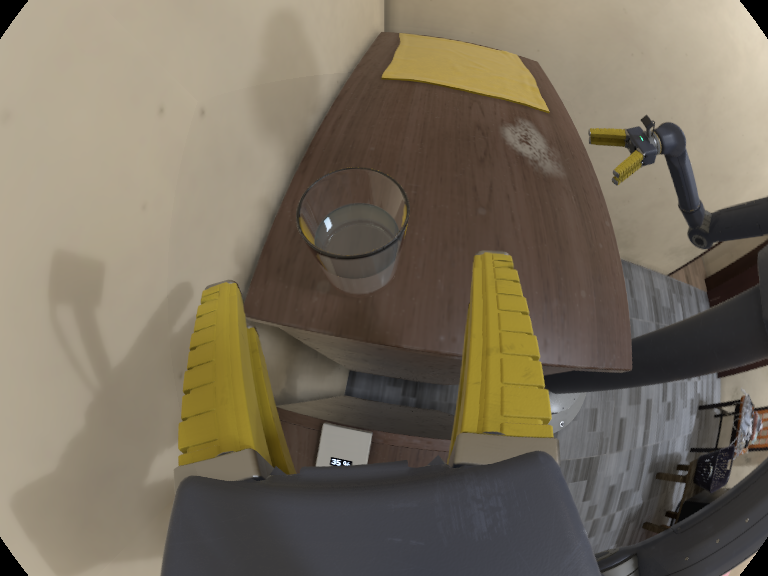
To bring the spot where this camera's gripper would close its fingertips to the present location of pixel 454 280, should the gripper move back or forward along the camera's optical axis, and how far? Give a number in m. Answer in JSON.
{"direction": "forward", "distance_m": 0.118}

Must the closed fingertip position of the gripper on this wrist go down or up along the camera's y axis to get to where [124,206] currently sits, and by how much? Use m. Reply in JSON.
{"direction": "up", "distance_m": 0.052}

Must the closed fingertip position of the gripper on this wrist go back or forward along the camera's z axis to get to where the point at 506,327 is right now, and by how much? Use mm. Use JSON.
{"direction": "back", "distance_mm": 62}

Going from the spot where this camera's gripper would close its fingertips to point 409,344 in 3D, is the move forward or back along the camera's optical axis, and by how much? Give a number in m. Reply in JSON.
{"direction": "forward", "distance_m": 0.096}

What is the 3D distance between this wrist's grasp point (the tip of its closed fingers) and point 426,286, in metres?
0.128

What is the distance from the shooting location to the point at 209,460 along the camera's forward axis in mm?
48

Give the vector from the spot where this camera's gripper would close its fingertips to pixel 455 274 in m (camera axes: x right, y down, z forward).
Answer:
(0.085, -0.019, 0.120)

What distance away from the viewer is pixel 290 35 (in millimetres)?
200

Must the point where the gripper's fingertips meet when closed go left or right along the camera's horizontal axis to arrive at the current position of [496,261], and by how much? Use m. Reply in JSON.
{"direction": "right", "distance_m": 0.068}

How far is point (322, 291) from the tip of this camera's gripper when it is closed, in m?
0.122

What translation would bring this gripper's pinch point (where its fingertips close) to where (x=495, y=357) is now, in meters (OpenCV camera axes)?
(0.047, 0.015, -0.071)

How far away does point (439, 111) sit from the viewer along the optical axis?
1.201 feet

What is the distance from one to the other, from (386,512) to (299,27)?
1.300 feet

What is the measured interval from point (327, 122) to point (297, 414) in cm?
42.9

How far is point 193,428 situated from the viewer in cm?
5.7

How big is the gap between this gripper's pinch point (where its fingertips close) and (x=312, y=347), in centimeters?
40.3

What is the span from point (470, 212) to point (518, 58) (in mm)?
608

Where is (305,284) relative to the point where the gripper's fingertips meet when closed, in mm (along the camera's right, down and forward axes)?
(-62, -9, 116)

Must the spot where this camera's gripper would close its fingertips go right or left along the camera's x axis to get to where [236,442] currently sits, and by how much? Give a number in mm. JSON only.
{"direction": "left", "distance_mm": 23}

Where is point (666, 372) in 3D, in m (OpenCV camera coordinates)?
(0.690, 0.206, 0.395)
